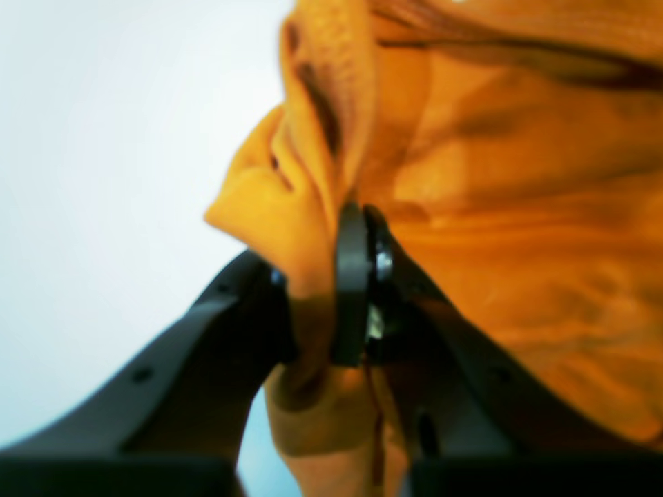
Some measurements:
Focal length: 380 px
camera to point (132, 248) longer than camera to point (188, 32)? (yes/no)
Yes.

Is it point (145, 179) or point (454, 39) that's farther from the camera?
Point (145, 179).

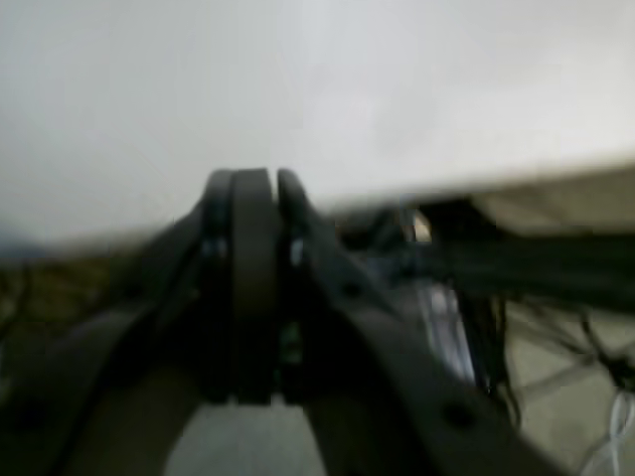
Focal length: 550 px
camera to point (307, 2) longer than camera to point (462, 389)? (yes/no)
Yes.

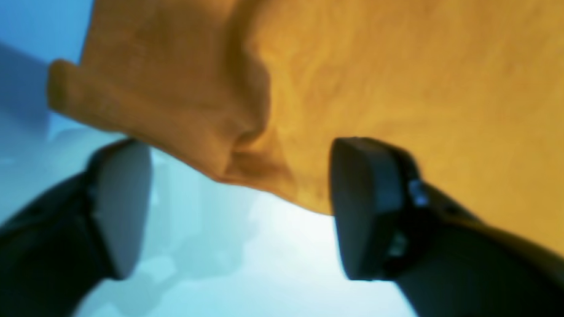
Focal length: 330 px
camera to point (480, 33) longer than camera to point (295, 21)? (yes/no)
Yes.

